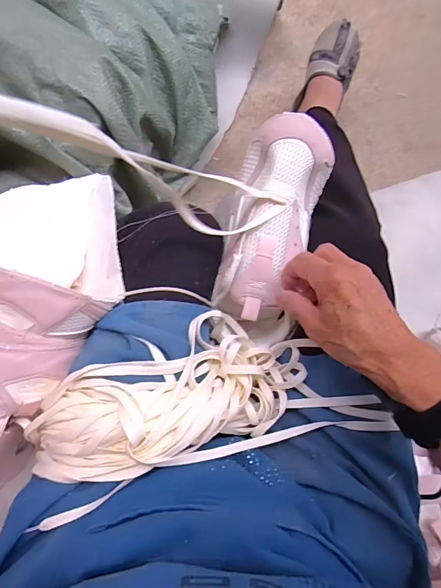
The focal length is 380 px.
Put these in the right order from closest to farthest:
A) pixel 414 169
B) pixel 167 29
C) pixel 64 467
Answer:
pixel 64 467 → pixel 167 29 → pixel 414 169

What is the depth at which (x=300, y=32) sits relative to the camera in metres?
0.79

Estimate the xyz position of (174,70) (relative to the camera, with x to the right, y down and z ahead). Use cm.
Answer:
(-6.9, -33.3, 56.2)

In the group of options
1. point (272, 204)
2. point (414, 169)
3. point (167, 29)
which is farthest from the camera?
point (414, 169)

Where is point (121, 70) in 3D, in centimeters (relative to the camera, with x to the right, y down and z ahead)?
(-12.7, -28.5, 48.1)

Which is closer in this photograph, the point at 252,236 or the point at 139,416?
the point at 139,416

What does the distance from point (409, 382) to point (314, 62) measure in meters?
0.61

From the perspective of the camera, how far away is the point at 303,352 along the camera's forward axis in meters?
0.37

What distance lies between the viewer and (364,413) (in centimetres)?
33.9

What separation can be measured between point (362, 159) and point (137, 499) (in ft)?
2.45

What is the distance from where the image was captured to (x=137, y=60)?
0.52m

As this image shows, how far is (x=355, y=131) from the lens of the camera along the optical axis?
0.78 m

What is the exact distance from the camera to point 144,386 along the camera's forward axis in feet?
1.08

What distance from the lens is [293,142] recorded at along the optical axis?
36.5 centimetres

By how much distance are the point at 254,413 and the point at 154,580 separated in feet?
0.51

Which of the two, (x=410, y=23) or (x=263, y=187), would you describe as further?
(x=410, y=23)

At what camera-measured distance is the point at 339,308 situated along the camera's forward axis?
11.24 inches

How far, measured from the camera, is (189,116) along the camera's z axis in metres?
0.62

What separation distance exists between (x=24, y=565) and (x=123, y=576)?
0.379 ft

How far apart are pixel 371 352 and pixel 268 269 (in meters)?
0.13

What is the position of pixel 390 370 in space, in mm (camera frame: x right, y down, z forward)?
(118, 53, 261)

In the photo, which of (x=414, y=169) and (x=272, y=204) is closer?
(x=272, y=204)

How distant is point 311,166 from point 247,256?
11.0cm
